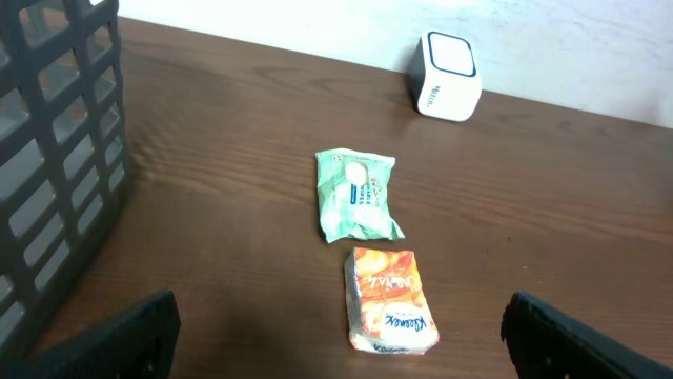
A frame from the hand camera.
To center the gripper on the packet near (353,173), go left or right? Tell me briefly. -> The packet near (353,173) is positioned to the gripper's right.
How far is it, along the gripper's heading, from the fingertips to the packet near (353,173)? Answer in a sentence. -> In the gripper's forward direction, the gap from the tips to the packet near (353,173) measures 0.220 m.
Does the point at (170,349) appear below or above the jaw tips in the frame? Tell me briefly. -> The point at (170,349) appears below the jaw tips in the frame.
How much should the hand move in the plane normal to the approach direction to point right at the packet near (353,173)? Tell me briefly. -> You'd move 0.014 m to the right and 0.053 m down.
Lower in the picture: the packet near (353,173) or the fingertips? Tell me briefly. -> The fingertips are lower in the picture.
